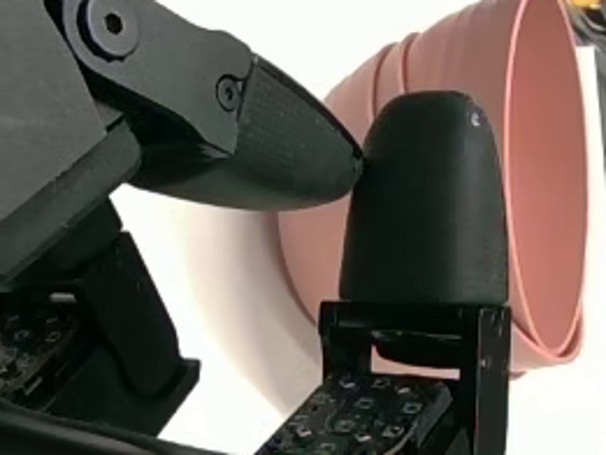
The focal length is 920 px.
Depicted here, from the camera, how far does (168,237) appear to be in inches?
11.18

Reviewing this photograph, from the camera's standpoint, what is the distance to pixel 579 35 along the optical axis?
0.72 m

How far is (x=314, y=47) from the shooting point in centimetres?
41.2

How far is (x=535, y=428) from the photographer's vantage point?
49.0cm
